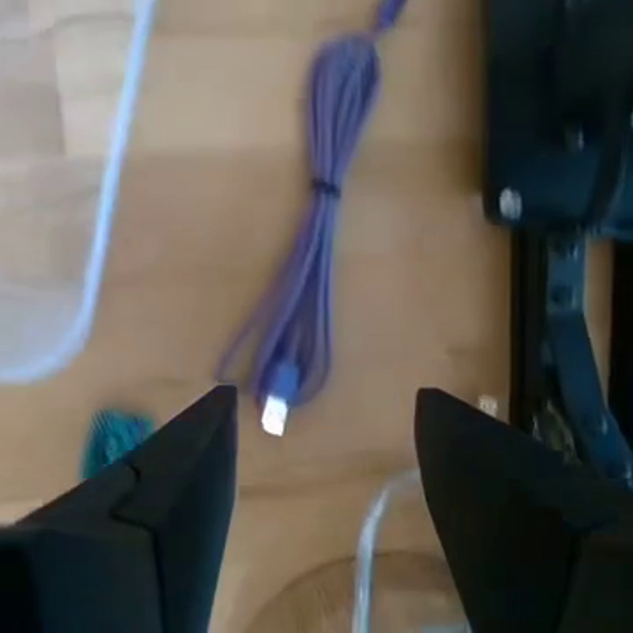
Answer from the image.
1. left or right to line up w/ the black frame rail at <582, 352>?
Right.
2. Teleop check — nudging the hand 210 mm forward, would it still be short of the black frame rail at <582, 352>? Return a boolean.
False
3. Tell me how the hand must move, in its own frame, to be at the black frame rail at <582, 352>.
Right by 120 mm, then down by 46 mm, then forward by 128 mm.
